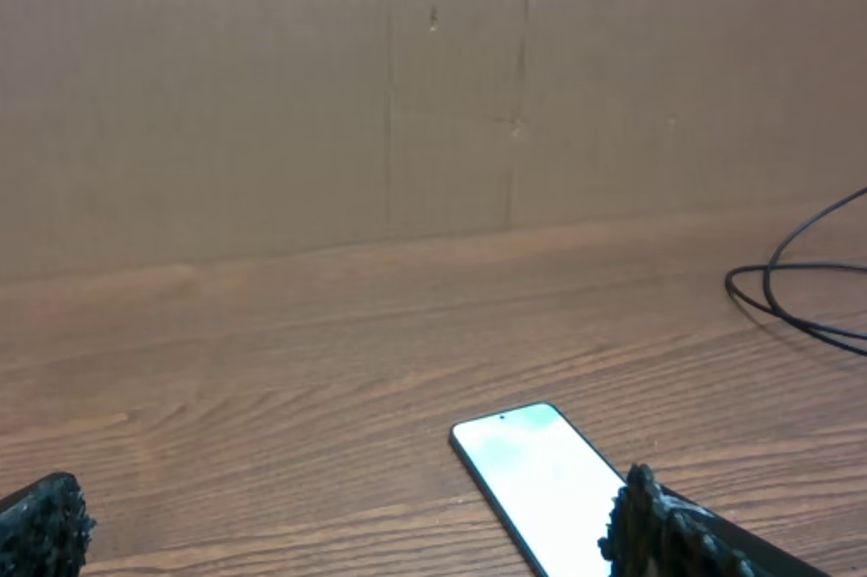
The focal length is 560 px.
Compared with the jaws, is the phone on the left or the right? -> right
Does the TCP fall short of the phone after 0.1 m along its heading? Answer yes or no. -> yes
